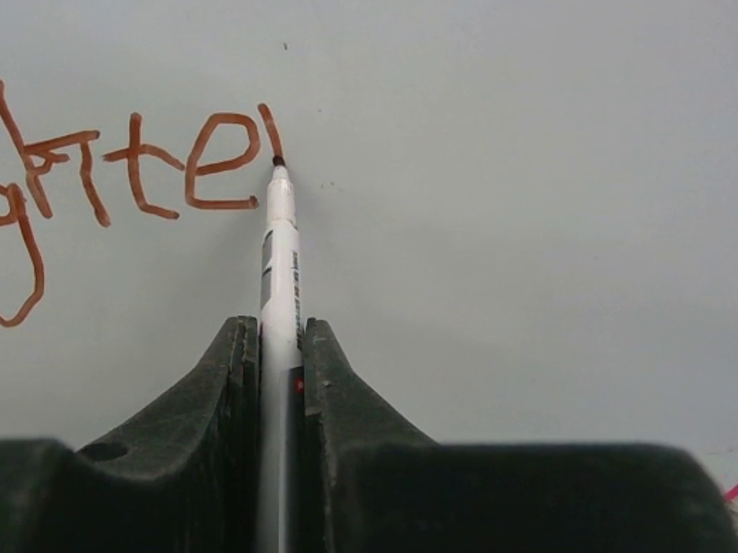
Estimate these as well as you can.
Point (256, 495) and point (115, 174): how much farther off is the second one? 74 mm
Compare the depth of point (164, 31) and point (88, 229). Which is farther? Point (88, 229)
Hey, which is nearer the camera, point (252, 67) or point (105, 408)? Point (252, 67)
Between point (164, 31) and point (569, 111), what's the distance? 124 mm
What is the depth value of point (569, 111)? 197 mm
